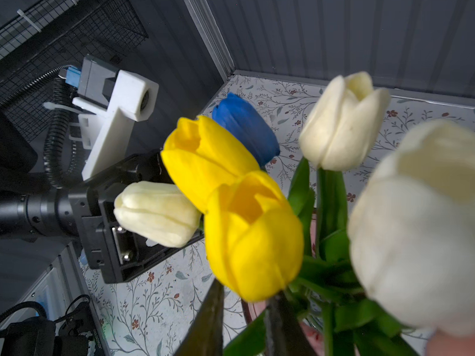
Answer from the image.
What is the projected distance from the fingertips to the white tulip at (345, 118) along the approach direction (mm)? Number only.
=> 26
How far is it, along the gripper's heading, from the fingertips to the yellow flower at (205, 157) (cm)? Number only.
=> 1.3
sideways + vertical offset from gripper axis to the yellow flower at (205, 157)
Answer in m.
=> left by 0.017, up by 0.055
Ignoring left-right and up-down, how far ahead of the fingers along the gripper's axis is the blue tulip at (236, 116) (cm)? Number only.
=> 4.5
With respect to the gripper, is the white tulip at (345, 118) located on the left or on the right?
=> right
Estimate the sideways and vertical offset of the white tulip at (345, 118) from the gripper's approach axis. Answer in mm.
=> right by 42, up by 67
